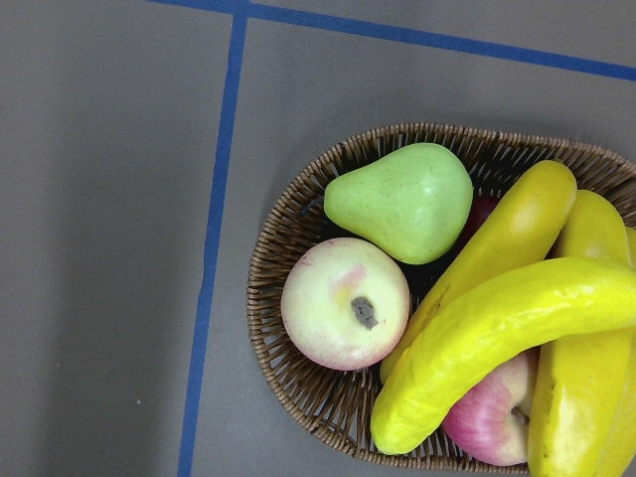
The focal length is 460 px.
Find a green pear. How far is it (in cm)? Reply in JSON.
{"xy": [401, 199], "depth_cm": 27.0}
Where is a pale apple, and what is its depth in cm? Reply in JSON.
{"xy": [343, 303], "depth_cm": 26.5}
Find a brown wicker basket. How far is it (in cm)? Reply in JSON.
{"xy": [298, 393], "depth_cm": 31.1}
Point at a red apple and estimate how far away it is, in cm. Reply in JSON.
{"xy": [493, 422], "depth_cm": 27.2}
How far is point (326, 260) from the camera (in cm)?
27.4
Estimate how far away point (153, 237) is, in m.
0.33
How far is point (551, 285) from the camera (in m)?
0.22
